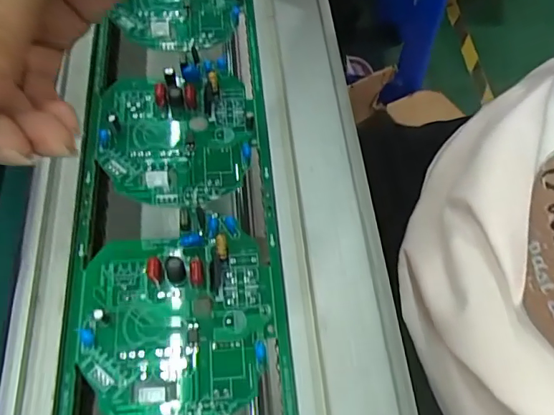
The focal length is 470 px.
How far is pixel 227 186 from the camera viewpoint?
0.802 ft

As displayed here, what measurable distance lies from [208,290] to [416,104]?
933 millimetres

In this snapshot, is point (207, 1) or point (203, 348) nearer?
point (203, 348)

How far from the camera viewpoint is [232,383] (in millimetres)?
200

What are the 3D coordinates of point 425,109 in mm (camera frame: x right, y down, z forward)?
(327, -215, 1037)

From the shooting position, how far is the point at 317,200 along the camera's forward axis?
0.228 meters

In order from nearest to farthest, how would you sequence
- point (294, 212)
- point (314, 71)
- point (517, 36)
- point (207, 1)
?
point (294, 212), point (314, 71), point (207, 1), point (517, 36)

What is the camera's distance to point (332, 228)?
223mm

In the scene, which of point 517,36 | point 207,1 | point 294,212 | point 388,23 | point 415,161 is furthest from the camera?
point 517,36

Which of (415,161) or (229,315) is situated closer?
(229,315)

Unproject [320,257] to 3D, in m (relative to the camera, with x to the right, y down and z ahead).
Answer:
(0.020, 0.023, 0.216)

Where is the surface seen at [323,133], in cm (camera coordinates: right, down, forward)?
(2.5, -3.9, 25.0)

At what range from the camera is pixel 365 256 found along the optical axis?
219mm

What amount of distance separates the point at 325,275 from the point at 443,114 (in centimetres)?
94.1

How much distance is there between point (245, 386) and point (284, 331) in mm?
29

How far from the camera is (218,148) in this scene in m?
0.253

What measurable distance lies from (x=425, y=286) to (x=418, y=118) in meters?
0.813

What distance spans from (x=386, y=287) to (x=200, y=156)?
0.116 metres

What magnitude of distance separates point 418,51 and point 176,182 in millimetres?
900

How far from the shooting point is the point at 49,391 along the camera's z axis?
185mm

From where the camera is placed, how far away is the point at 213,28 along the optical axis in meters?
0.294

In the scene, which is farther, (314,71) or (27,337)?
(314,71)

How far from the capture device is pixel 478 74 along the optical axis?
1.313m
